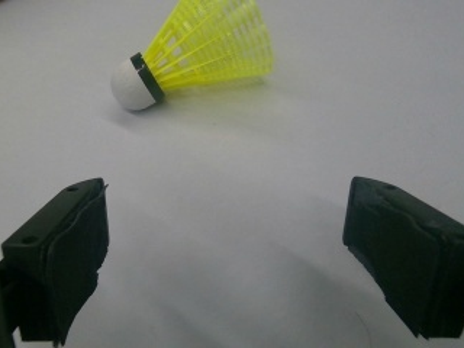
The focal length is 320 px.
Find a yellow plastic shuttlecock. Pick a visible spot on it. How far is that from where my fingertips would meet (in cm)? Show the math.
Where the fingertips would meet: pixel (224, 192), depth ≈ 11.2 cm
Yellow plastic shuttlecock: pixel (209, 47), depth ≈ 15.2 cm
Ahead = object depth - fingertip depth = 15.2 - 11.2 = 4.0 cm
Right of the fingertips ≈ -0.4 cm
Down from the fingertips ≈ -6.8 cm
Straight-line distance = √(ahead² + right² + down²) = √(4.0² + (-0.4)² + (-6.8)²) = 7.9 cm
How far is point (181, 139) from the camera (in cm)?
16.0
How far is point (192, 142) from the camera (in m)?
0.158
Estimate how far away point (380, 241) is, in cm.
7.7
